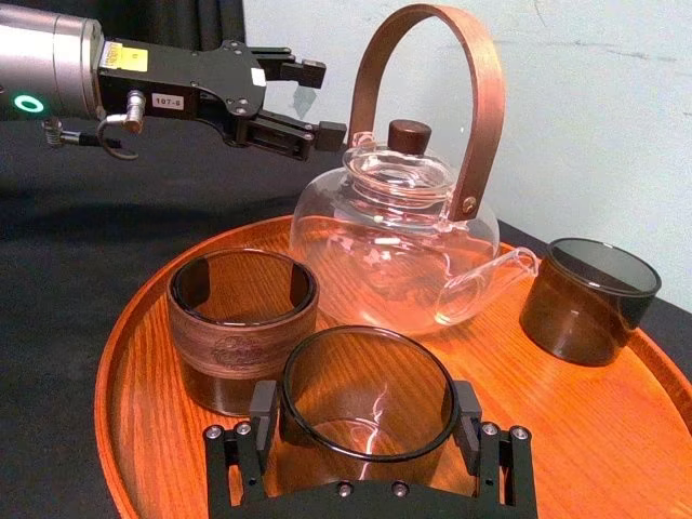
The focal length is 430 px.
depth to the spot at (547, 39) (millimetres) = 405
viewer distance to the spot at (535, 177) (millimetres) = 449
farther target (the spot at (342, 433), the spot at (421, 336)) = spot at (421, 336)
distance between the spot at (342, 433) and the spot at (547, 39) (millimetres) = 411
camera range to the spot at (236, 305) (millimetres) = 248
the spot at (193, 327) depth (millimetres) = 179
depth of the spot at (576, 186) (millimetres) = 416
